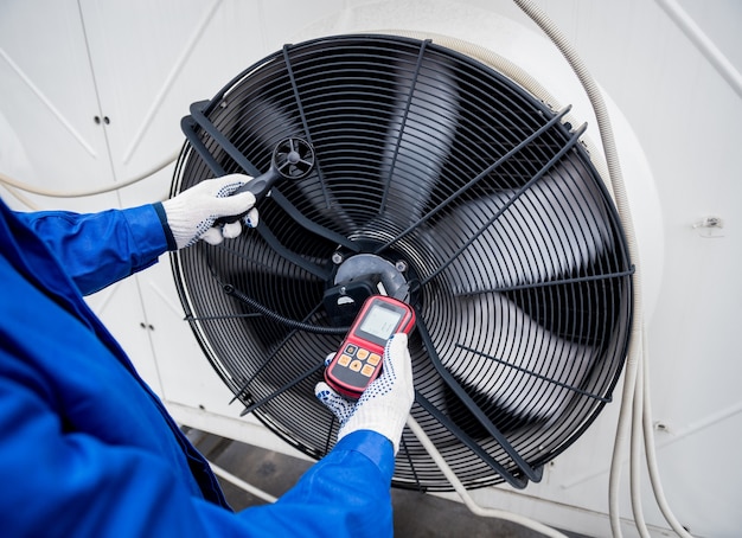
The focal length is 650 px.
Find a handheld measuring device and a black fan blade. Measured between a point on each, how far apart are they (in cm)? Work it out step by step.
Handheld measuring device: at (368, 344), depth ≈ 94.8 cm
Black fan blade: at (524, 235), depth ≈ 90.2 cm
Gap in the image plane ≈ 26.8 cm
Depth gap = 94.8 - 90.2 = 4.6 cm
Total distance = √(gap in the image plane² + depth gap²) = √(26.8² + 4.6²) = 27.2 cm
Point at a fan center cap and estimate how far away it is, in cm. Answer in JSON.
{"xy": [363, 284], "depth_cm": 97.4}
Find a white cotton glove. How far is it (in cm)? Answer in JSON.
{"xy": [377, 397], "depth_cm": 88.2}
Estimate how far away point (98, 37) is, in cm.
129.5
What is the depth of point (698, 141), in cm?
98.6
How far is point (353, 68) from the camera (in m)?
0.976
